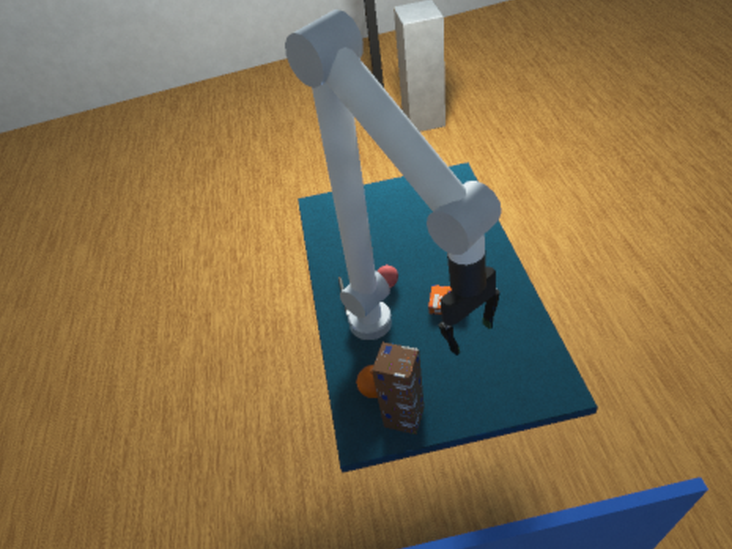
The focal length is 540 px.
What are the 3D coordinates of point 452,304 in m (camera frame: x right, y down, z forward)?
(0.147, 0.051, 0.909)

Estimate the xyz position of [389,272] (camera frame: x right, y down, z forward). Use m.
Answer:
(0.060, -0.003, 1.354)

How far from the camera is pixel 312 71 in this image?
0.810 m

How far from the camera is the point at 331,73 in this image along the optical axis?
0.806 m

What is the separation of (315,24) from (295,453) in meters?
1.590

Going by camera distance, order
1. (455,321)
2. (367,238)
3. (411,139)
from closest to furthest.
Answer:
(411,139)
(455,321)
(367,238)

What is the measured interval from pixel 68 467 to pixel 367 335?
154.0 centimetres

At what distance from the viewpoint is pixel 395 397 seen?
100.8cm

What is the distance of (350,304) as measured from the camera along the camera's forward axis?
1223 mm

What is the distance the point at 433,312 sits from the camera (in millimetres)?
1307

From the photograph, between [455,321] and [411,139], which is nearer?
[411,139]

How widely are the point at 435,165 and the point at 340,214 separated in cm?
27.8

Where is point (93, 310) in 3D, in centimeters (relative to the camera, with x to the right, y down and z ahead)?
(-132.4, 17.9, 266.3)

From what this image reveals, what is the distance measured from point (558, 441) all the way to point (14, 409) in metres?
2.226

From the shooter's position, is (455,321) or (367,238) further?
(367,238)

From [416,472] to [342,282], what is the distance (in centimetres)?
86.3

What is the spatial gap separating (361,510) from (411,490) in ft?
0.617

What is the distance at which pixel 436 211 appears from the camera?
0.797 m

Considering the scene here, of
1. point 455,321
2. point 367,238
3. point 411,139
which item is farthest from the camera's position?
point 367,238

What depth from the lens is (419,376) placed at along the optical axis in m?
1.031

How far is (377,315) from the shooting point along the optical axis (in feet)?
4.129

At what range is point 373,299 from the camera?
120.4cm
